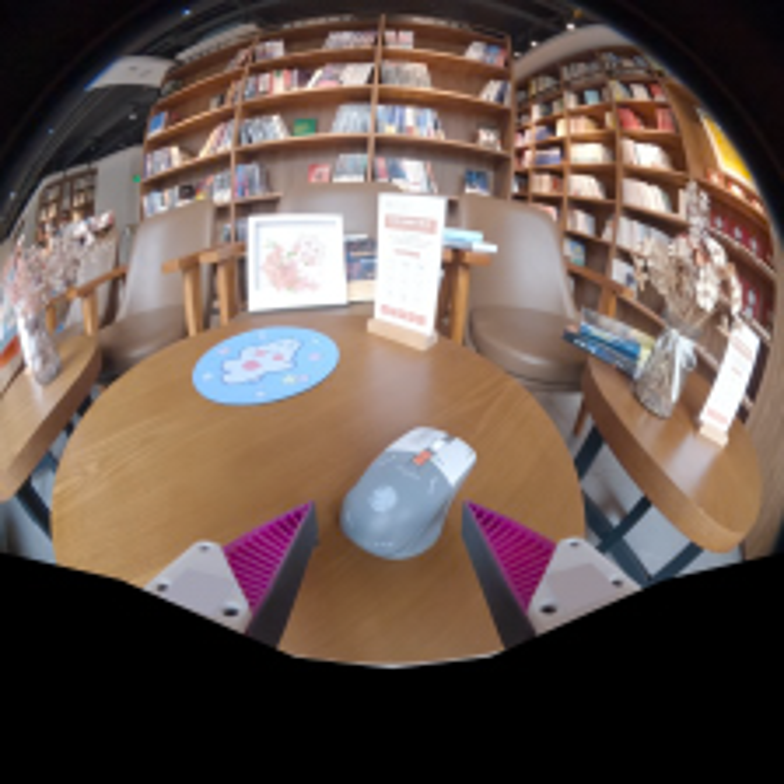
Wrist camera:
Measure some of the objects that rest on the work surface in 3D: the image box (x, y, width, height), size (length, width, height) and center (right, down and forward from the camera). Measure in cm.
gray computer mouse: [340, 427, 136, 133], [11.5, 6.2, 3.9], [1.7, 6.9, 21.4] cm

